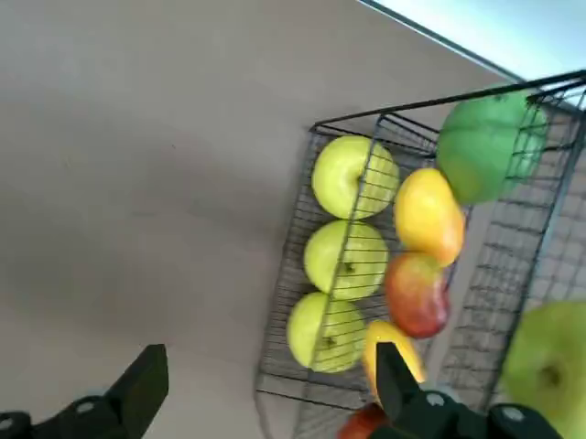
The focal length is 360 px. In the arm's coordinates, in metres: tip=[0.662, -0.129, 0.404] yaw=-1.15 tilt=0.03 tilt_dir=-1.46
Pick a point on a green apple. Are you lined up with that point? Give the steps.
Green apple: at (339, 345)
Where the gripper would land: (281, 224)
Gap right in the image ≈ 0.077 m
Gap up in the image ≈ -0.154 m
Image right, in the arm's axes = (cos(yaw), sin(yaw)) = (cos(-1.15), sin(-1.15)) = (0.408, -0.913)
Image up, in the arm's axes = (-sin(yaw), cos(yaw)) = (0.913, 0.408)
Move = gap right × image right + gap up × image up = 0.077 × (0.408, -0.913) + (-0.154) × (0.913, 0.408) = (-0.109, -0.133) m
New position = tip + move = (0.662, -0.129) + (-0.109, -0.133) = (0.553, -0.262) m
Distance to move = √((-0.109)² + (-0.133)²) = 0.172 m
Lined up (within 0.02 m)? 0.172 ≥ 0.02, so no
